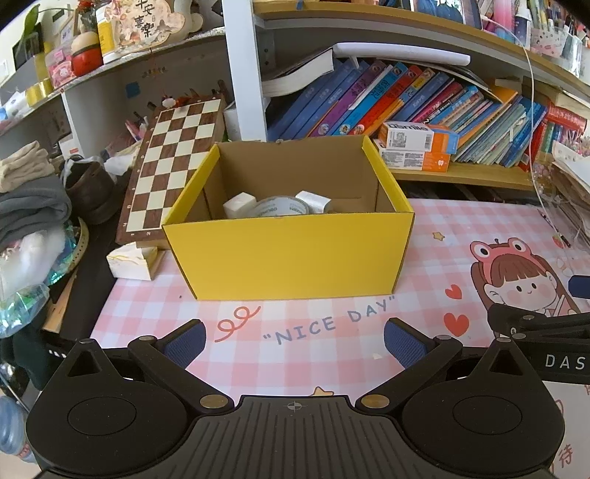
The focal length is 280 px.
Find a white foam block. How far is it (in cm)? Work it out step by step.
Pixel: (236, 206)
Endpoints: (225, 214), (254, 197)
Apparent span = sqrt((254 - 225)^2 + (214 - 197)^2) = 34 px
Real span: about 4.8 cm
Distance from the camera = focal length * real span / apparent span = 280 * 4.8 / 34 = 39.5 cm
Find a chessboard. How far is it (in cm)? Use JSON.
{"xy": [181, 135], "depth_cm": 40.4}
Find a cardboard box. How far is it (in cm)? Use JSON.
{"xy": [349, 251], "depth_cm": 26.1}
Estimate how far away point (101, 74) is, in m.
0.442
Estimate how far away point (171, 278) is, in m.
0.350
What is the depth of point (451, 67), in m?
0.379
